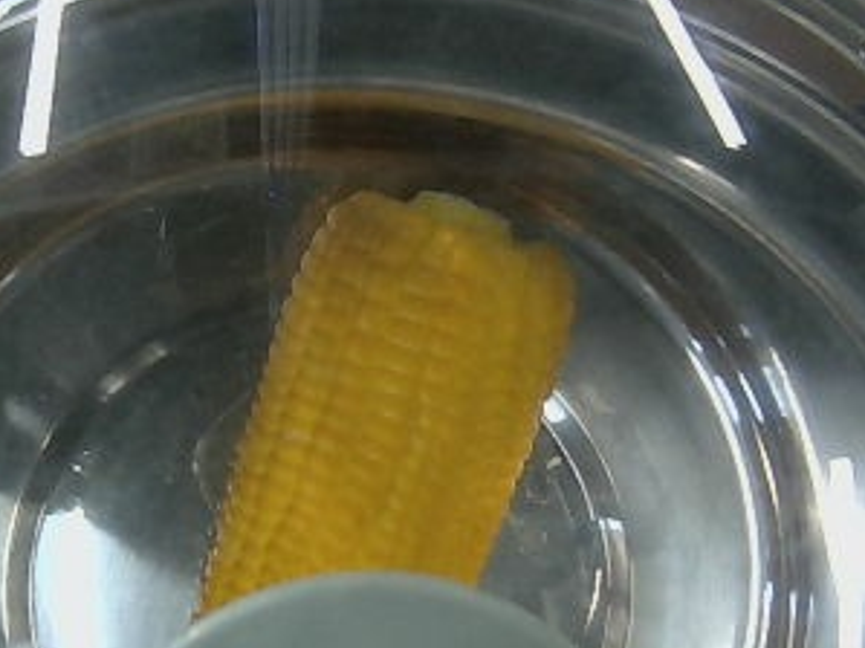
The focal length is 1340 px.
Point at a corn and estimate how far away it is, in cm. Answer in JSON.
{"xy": [426, 322], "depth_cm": 22.5}
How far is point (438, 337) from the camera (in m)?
0.225
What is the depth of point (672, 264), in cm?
23.6
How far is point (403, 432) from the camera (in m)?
0.228
